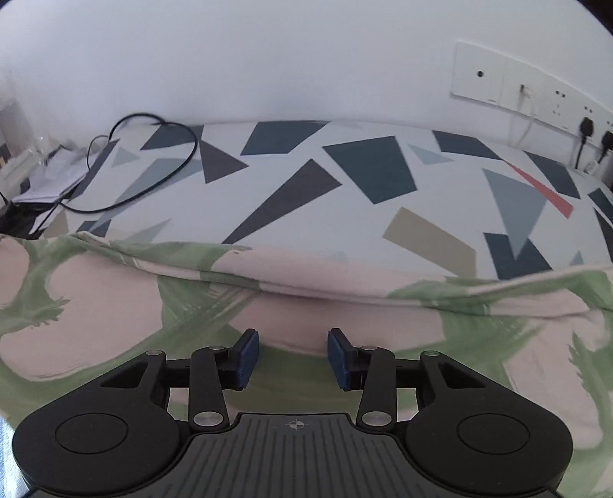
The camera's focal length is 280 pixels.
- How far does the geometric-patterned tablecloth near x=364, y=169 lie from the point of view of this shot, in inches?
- ~11.8 in.
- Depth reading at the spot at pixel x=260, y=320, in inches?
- ~7.1 in.
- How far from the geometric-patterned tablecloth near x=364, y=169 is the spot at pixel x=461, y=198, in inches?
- ~4.4 in.
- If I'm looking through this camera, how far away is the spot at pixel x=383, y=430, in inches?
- ~2.1 in.
